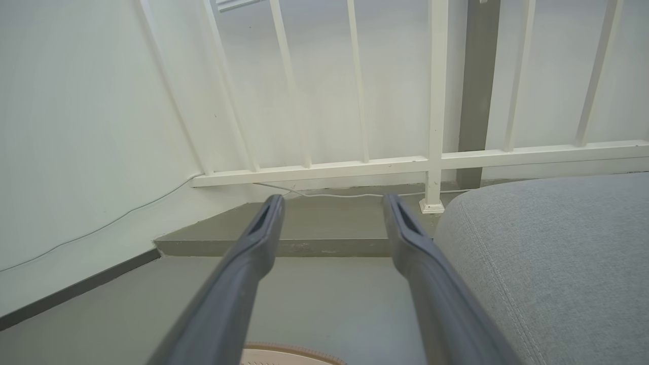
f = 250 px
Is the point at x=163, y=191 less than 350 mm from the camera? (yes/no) no
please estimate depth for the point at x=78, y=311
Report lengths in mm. about 737 mm
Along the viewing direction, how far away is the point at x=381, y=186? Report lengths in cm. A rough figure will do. about 99 cm
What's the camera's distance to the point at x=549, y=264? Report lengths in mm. about 251 mm
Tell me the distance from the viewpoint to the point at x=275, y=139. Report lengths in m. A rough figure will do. about 1.03 m
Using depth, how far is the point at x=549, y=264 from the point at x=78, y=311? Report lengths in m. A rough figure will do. about 1.17 m
